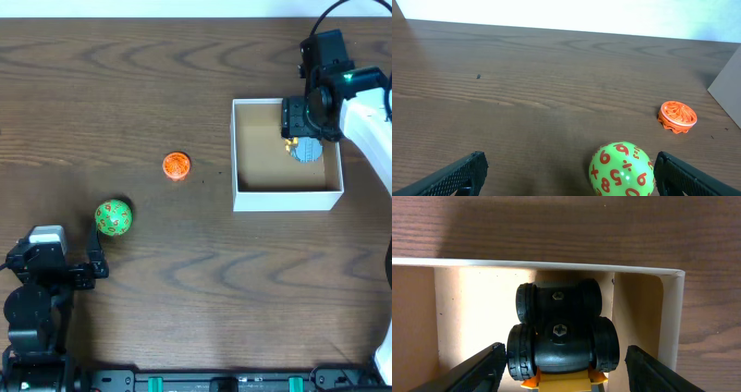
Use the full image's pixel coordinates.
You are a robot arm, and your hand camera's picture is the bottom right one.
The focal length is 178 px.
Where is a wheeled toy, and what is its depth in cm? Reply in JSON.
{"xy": [557, 329], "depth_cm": 9.8}
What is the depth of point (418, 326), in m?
0.157
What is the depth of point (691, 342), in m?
0.183
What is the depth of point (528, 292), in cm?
11.7
